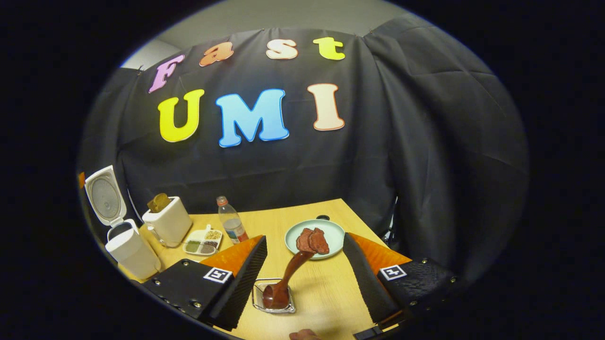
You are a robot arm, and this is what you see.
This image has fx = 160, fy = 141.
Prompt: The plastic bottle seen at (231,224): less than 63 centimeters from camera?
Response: yes

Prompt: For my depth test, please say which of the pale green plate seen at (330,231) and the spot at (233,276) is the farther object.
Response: pale green plate seen at (330,231)

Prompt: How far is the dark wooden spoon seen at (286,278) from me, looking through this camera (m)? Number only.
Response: 0.215

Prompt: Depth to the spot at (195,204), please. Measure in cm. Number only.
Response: 71.2

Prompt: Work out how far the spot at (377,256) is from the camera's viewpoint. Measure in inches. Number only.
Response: 3.5

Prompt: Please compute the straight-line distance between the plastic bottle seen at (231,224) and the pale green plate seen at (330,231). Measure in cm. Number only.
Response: 31.9

